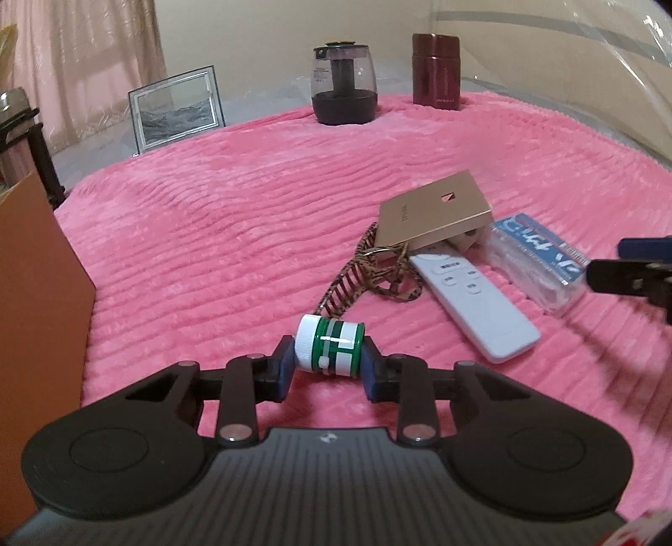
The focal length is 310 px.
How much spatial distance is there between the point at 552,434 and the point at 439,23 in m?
1.698

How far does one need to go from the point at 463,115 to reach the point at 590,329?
517 mm

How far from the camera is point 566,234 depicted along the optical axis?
0.771 feet

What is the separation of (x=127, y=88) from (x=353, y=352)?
209.5 cm

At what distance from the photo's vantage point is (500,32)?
86.0 cm

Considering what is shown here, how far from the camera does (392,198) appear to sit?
280 millimetres

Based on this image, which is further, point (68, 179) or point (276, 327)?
point (68, 179)

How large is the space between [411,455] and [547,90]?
4.130 feet

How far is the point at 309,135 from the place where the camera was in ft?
1.501

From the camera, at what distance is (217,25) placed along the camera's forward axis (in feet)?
2.928

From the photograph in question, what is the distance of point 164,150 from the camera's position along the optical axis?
525 mm

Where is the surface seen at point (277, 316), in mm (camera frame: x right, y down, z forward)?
(-32, 33, 199)

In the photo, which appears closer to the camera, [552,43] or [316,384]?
[316,384]

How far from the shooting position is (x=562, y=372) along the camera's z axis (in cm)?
13.6

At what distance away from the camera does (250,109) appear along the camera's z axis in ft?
2.526

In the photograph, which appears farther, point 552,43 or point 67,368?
point 552,43

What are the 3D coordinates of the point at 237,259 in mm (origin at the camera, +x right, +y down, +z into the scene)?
(-73, -5, 247)

